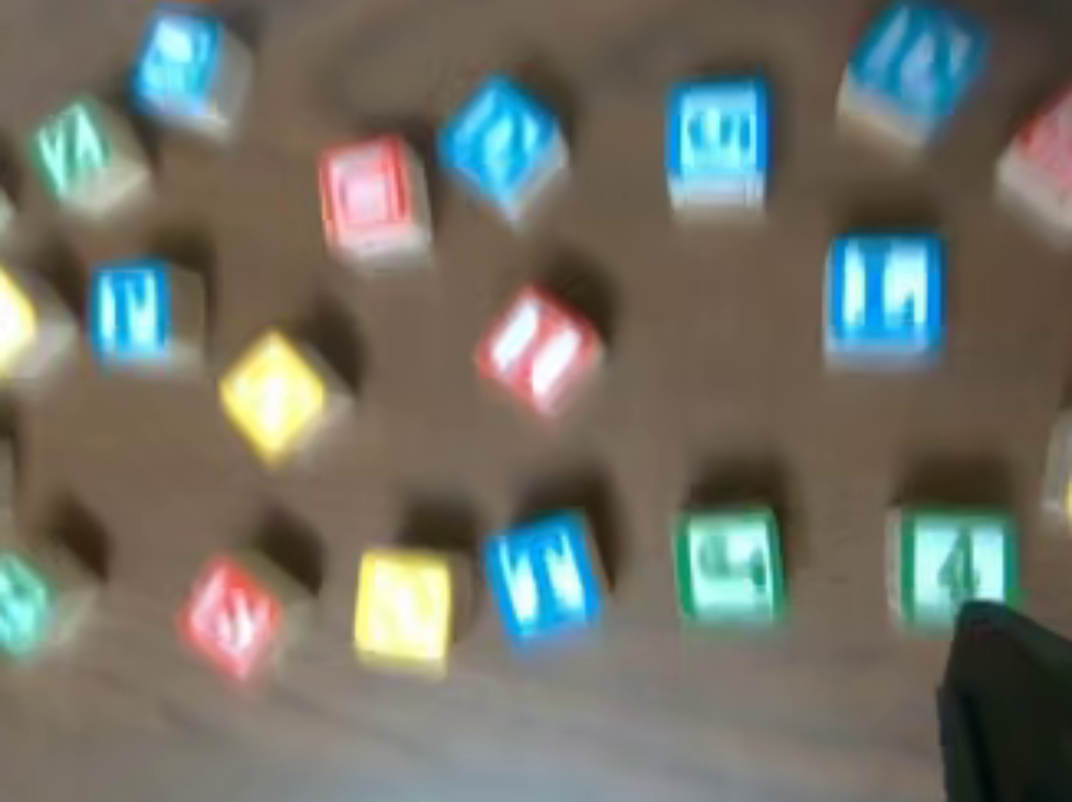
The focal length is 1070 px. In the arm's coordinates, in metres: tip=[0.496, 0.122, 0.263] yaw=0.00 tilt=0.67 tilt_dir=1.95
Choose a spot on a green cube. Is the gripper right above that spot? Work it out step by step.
Green cube: at (731, 566)
Spot straight below the gripper: (654, 587)
Offset right in the image ≈ 0.025 m
Offset up in the image ≈ 0.007 m
Image right, in the arm's axes = (cos(yaw), sin(yaw)) = (cos(0.00), sin(0.00)) = (1.000, 0.000)
Image up, in the arm's axes = (-sin(yaw), cos(yaw)) = (0.000, 1.000)
Move = offset right · image right + offset up · image up = 0.025 · (1.000, 0.000) + 0.007 · (0.000, 1.000) = (0.025, 0.007) m
New position = tip + move = (0.496, 0.122) + (0.025, 0.007) = (0.521, 0.129) m
Length of the move = √(0.025² + 0.007²) = 0.026 m
Lined up (within 0.02 m)? 0.026 ≥ 0.02, so no
